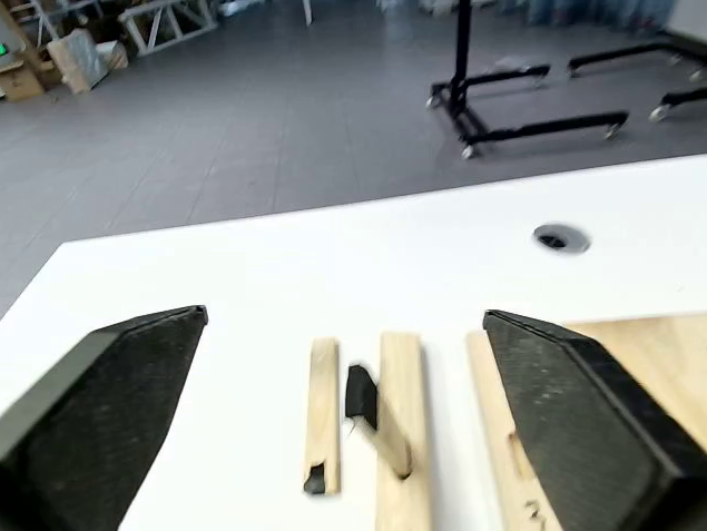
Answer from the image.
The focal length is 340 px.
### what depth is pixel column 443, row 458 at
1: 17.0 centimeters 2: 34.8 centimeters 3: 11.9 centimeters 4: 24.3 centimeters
4

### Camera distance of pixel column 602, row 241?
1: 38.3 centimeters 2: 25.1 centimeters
1

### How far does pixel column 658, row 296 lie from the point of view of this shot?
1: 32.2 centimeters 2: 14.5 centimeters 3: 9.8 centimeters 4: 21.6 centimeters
1

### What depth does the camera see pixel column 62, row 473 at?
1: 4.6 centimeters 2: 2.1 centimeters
1

